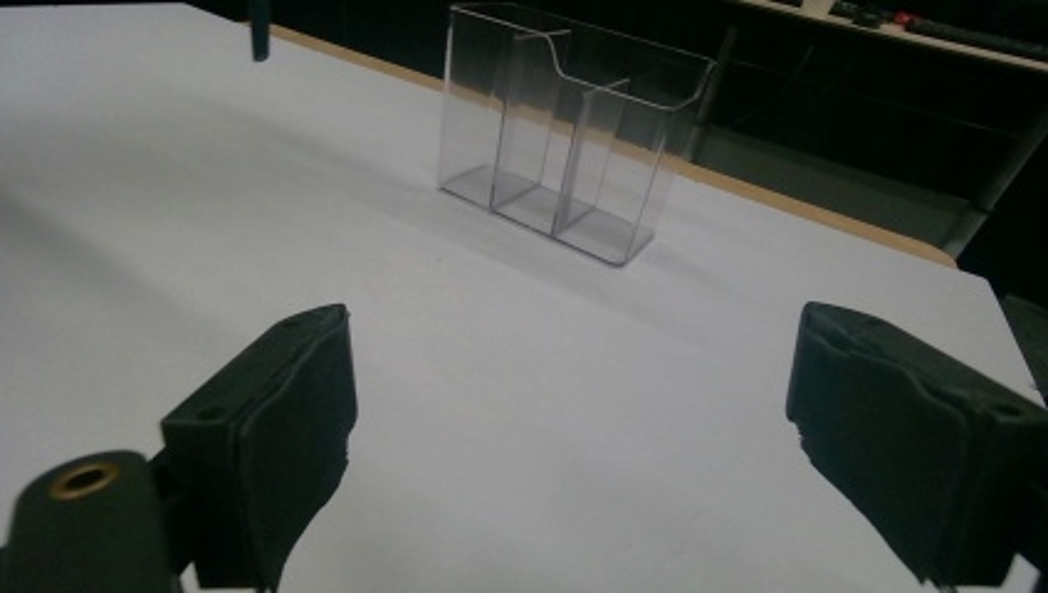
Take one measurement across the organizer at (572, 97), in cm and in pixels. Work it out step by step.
Actual size ≈ 13.0 cm
Edges: (443, 99), (673, 165)
Apparent size = sqrt((673 - 443)^2 + (165 - 99)^2) = 239 px
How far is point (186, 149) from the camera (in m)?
0.315
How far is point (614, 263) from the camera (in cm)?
28.9
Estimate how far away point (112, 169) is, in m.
0.283
